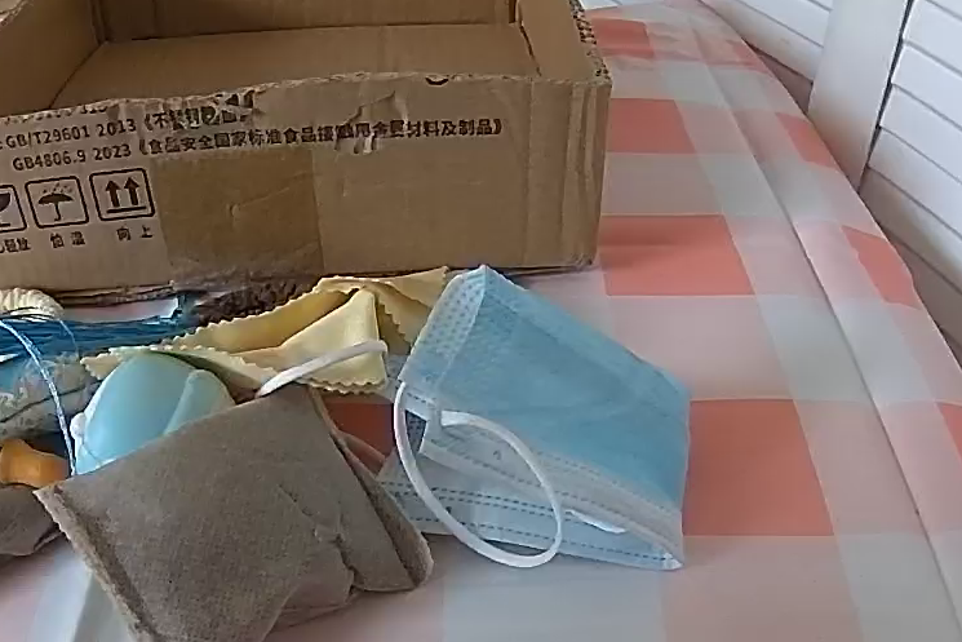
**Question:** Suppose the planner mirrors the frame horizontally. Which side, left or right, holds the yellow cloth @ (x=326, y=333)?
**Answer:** right

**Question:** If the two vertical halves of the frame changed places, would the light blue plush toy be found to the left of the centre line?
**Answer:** no

